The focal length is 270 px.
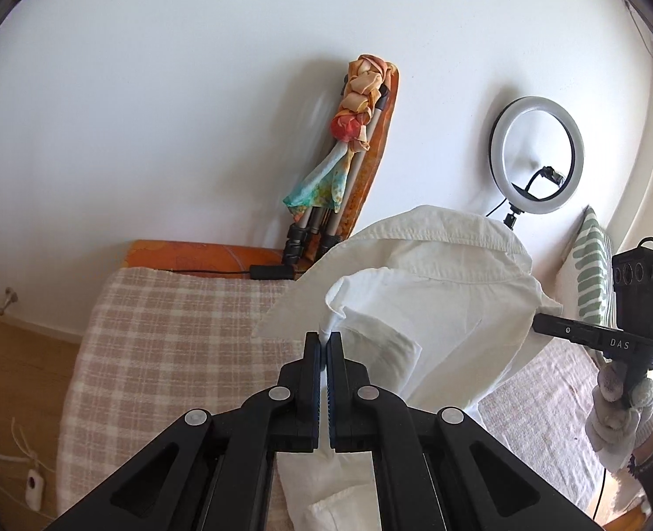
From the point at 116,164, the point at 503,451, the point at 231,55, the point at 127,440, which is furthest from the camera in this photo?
the point at 116,164

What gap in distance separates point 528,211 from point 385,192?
319 millimetres

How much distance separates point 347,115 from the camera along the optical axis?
27.5 cm

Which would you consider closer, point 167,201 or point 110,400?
point 110,400

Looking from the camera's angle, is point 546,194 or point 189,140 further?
point 546,194

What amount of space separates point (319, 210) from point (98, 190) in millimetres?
357

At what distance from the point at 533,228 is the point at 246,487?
2.703 ft

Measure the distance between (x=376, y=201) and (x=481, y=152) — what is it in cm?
23.1

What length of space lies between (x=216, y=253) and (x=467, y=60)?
0.51 m

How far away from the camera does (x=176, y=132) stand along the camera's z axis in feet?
0.96

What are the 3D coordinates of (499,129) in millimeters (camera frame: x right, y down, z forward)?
(311, -244, 364)

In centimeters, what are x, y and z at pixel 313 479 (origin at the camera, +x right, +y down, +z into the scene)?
(-1.0, 17.8, 17.3)

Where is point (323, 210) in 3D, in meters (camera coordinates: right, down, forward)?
(-0.004, -0.076, 0.368)

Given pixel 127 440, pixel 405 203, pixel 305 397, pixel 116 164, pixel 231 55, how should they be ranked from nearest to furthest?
1. pixel 305 397
2. pixel 127 440
3. pixel 231 55
4. pixel 116 164
5. pixel 405 203

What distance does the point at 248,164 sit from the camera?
351mm

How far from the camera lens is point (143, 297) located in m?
0.27

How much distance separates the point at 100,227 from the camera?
335 millimetres

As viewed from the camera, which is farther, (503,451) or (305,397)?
(305,397)

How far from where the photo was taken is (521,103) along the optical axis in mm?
321

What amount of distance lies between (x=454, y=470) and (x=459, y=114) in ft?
1.55

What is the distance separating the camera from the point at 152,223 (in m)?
0.36

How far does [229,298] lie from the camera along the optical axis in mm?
319

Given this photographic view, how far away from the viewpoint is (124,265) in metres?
0.30
